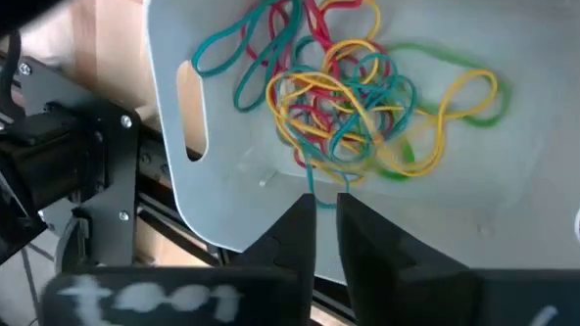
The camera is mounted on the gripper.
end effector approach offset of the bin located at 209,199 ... 7.8 centimeters.
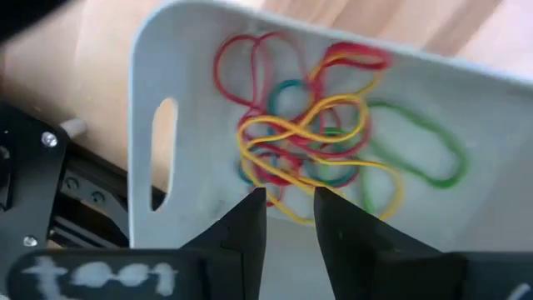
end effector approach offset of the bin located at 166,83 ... 1.3 centimeters.
